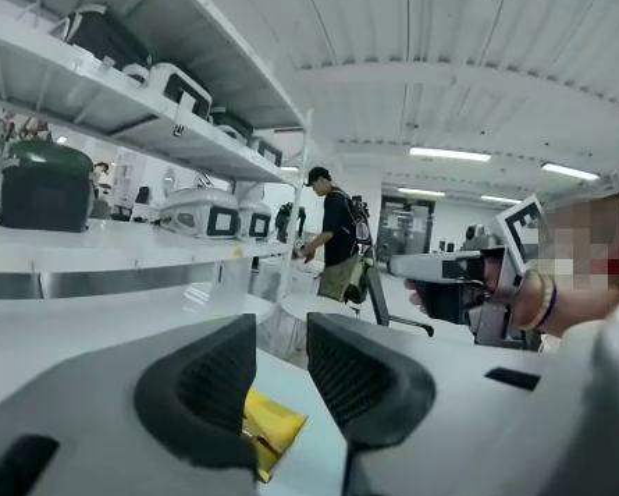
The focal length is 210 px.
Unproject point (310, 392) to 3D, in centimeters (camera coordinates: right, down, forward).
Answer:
(1.5, 47.2, 64.1)

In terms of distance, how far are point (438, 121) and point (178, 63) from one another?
3232 millimetres

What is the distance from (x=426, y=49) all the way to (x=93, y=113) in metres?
2.48

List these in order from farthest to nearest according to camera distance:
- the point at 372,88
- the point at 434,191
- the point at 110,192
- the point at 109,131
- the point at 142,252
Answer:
the point at 434,191 > the point at 110,192 > the point at 372,88 > the point at 109,131 > the point at 142,252

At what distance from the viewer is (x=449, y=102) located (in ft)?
6.41

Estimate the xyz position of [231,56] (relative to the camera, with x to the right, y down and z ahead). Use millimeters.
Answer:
(-323, -834, 645)

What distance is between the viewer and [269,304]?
56.80 inches

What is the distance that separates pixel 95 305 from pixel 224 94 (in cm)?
134.9

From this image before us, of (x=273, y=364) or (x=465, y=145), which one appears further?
(x=465, y=145)

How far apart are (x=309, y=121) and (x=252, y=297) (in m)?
1.34

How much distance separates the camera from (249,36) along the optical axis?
3.903ft

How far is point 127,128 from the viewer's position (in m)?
0.55

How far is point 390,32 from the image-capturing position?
1216 mm

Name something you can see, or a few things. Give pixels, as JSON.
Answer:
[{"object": "container", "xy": [271, 428]}]

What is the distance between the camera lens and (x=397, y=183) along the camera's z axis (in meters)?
5.33

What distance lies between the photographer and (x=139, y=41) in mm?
316

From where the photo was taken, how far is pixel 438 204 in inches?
222.60

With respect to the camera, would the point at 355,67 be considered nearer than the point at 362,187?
Yes
